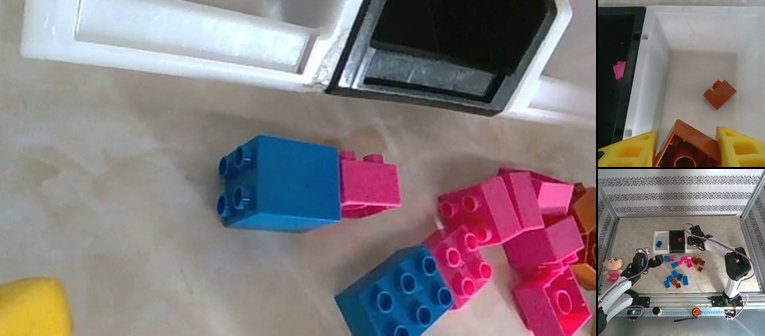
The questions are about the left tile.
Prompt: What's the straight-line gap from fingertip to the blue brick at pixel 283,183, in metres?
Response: That's about 0.114 meters.

